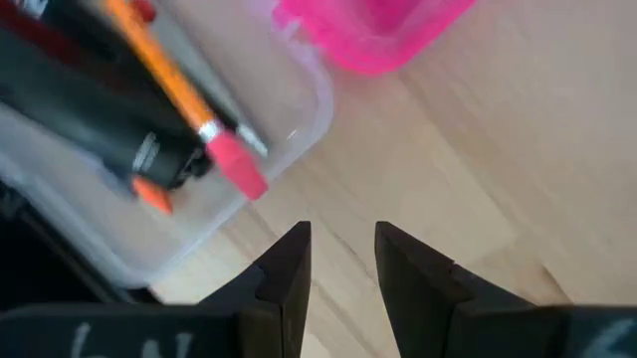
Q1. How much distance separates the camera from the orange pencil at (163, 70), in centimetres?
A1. That's 13.4 cm.

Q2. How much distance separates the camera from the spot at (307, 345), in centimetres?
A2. That's 19.0 cm.

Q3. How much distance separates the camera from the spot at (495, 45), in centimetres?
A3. That's 12.6 cm.

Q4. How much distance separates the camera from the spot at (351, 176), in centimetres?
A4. That's 15.4 cm.

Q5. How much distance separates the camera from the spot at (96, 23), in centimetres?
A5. That's 14.0 cm.

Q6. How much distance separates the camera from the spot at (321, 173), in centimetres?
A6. That's 15.6 cm.

